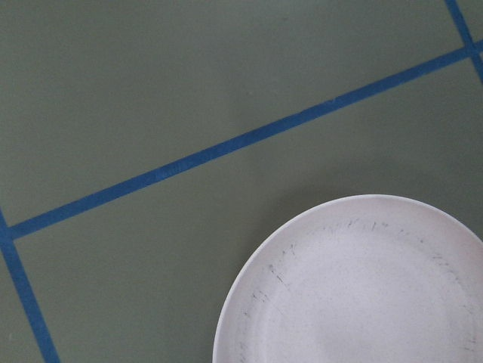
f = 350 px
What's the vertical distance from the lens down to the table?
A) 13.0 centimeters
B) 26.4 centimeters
B)

